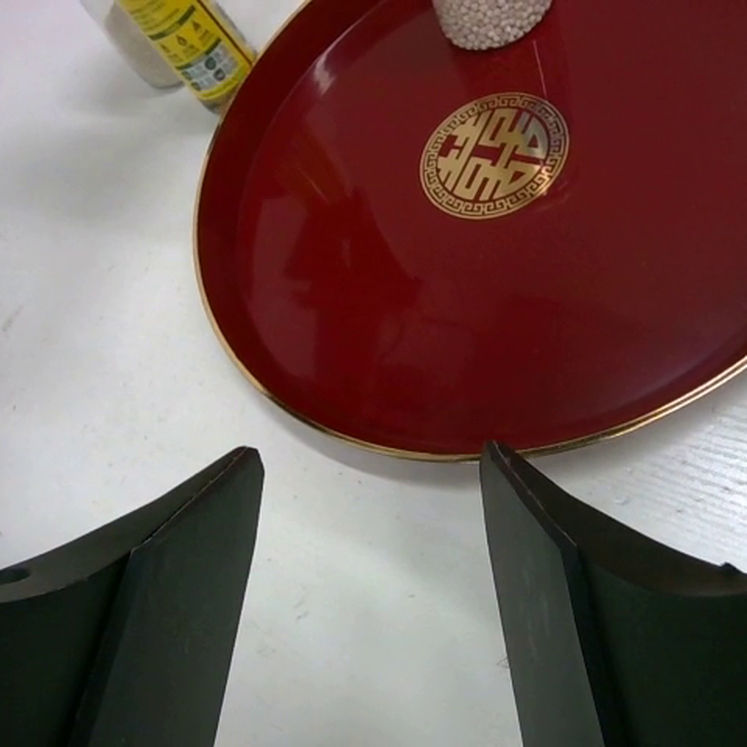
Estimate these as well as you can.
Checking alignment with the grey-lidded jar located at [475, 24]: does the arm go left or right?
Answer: Right.
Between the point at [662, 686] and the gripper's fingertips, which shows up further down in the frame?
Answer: The point at [662, 686].
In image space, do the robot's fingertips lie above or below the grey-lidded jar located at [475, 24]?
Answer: Below.
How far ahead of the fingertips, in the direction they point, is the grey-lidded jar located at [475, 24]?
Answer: 9.4 inches.
